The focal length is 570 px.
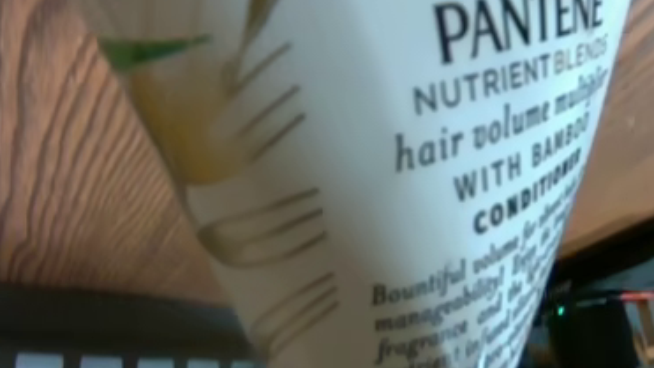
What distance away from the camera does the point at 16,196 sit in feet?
0.94

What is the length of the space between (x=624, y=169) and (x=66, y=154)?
10.67 inches

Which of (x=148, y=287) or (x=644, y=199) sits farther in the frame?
(x=148, y=287)

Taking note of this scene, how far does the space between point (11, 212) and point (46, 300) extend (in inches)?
4.41

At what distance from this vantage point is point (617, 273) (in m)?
0.38

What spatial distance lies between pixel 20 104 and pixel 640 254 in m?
0.37

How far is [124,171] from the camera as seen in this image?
0.27 metres

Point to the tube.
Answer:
(371,129)

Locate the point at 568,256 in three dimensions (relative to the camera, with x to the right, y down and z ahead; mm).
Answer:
(182, 55, 412)

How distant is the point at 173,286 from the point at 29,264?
0.09 meters

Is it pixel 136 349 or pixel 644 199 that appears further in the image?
pixel 136 349

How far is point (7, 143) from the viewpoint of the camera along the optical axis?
24.6 centimetres

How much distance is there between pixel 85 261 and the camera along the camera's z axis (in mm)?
367

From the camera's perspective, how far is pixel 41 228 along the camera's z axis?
0.32m

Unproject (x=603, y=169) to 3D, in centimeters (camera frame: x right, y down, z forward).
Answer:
(14.8, -0.7, 28.9)

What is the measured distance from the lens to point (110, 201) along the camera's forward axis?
29.7cm

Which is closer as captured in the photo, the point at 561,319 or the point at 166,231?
the point at 166,231

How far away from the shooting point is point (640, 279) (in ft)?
1.27
